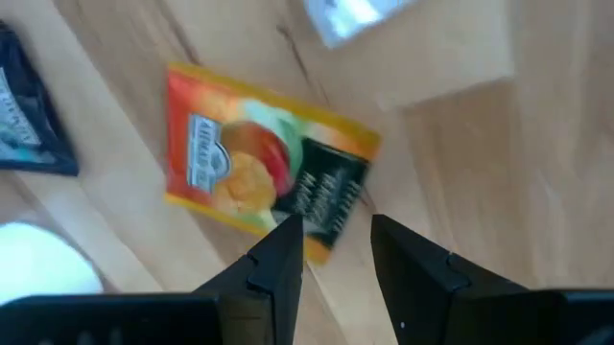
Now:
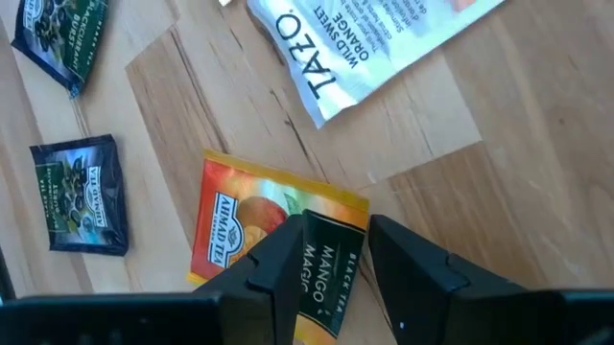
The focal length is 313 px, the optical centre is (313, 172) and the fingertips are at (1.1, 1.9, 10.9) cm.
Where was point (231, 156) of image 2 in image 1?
[204, 68]
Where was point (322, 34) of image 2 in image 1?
out of view
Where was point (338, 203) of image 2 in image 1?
[342, 133]
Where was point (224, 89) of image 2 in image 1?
out of view
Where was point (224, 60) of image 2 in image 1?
out of view
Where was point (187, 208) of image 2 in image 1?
[147, 123]
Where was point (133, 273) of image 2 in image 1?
[94, 195]
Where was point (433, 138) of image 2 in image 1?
[460, 66]
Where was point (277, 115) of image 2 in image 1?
[268, 19]
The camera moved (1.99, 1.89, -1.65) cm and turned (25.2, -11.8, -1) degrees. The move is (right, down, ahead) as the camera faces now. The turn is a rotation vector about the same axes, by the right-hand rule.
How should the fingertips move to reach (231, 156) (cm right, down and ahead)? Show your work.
Same point in image 1: (204, 68)
Lens distortion: small
Without the rotation = (204, 68) rotated by (-25.2, 11.8, 1) degrees = (277, 210)
Parallax in y = 210 - 156 = 54 px
Pixels from centre = 210 - 172 = 38 px
Depth = (focal length * move down - pixels from centre * move ahead) / parallax = (313 * 1.89 - 38 * (-1.65)) / 54 = (591.57 - (-62.7)) / 54 = 654.27 / 54 = 12.1 cm
Right of the camera = (x - centre x) * depth / focal length = (231 - 313) * 12.1 / 313 = -3.2 cm
Down from the camera = (y - centre y) * depth / focal length = (156 - 172) * 12.1 / 313 = -0.6 cm
From the fingertips = (right, down, depth) - fingertips = (-3.2, -0.6, 12.1) - (1.1, 1.9, 10.9) = (-4.3, -2.5, 1.2) cm
Between the fingers? no
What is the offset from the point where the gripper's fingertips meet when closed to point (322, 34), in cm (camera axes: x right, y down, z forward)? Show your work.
Same point in image 1: out of view, so can't triangulate
Depth by eye: about 10.1 cm
Right of the camera = (x - centre x) * depth / focal length = (322 - 313) * 10.1 / 313 = 0.3 cm
Down from the camera = (y - centre y) * depth / focal length = (34 - 172) * 10.1 / 313 = -4.5 cm
From the fingertips = (right, down, depth) - fingertips = (0.3, -4.5, 10.1) - (1.1, 1.9, 10.9) = (-0.8, -6.4, -0.8) cm
Between the fingers? no
